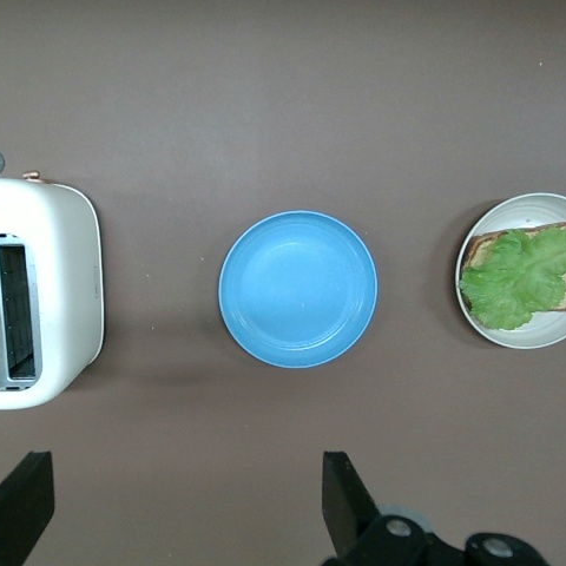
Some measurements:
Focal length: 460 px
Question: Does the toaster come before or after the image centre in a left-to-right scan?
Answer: before

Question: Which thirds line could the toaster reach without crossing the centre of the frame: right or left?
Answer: left

